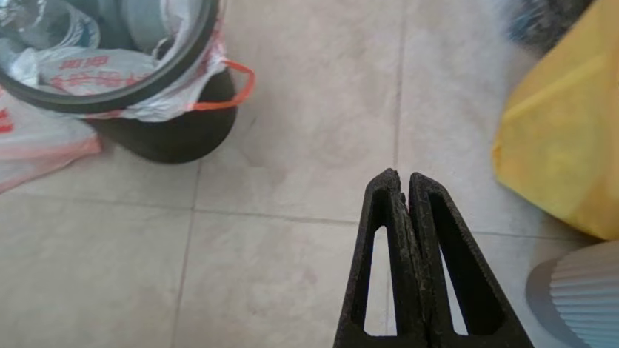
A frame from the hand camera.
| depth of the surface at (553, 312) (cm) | 60.3 |
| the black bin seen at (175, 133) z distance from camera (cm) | 64.7 |
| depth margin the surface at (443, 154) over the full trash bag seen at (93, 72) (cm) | 23.2 |
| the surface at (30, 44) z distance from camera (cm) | 53.6 |
